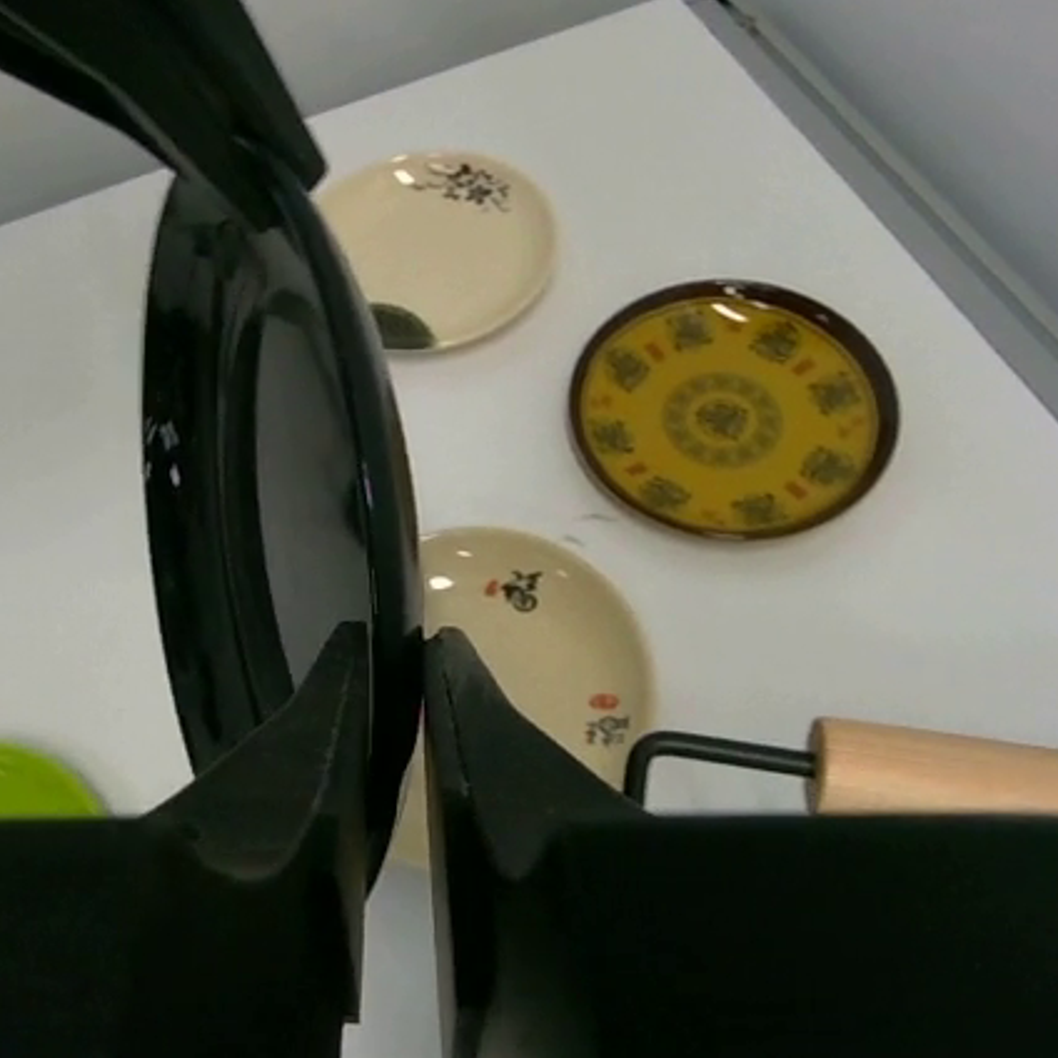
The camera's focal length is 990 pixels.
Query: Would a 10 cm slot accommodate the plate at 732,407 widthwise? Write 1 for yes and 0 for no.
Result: 0
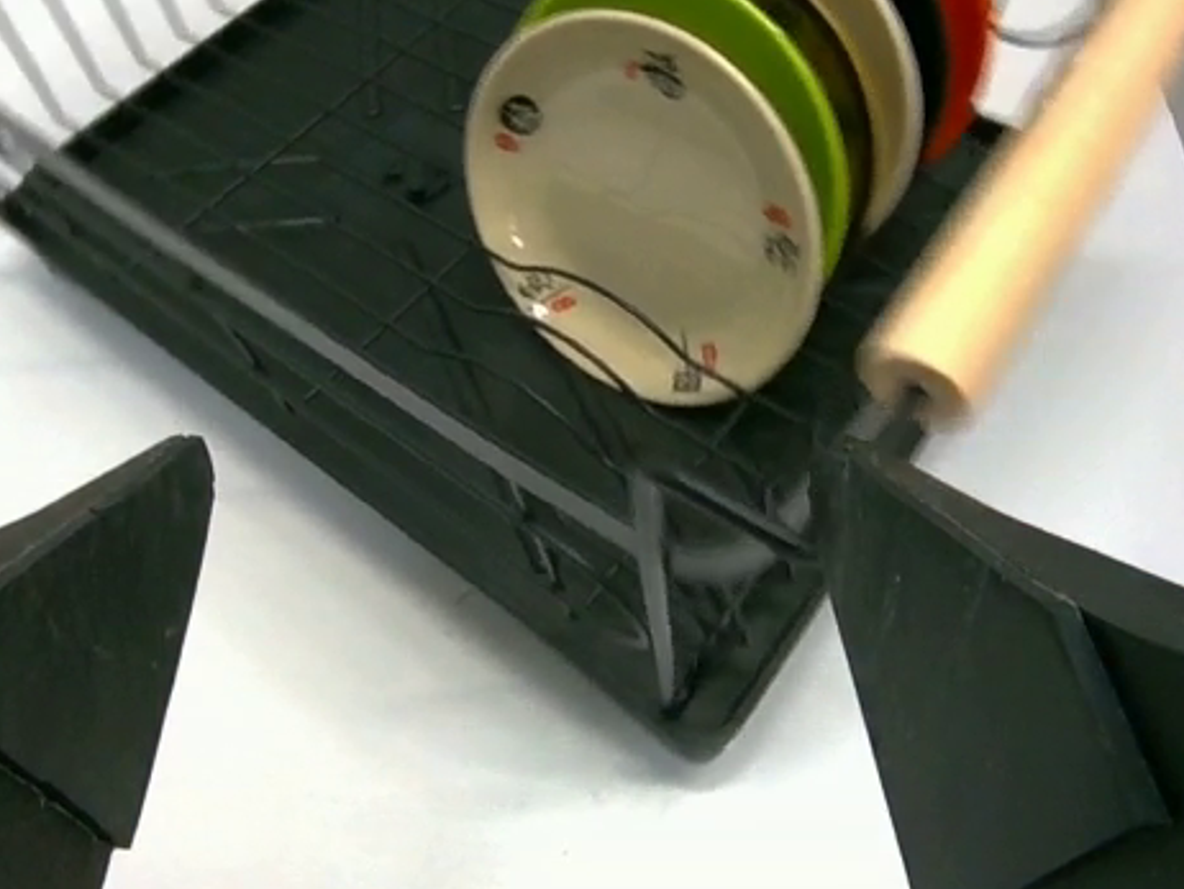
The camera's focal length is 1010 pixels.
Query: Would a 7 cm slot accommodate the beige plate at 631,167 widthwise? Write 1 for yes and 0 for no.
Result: 0
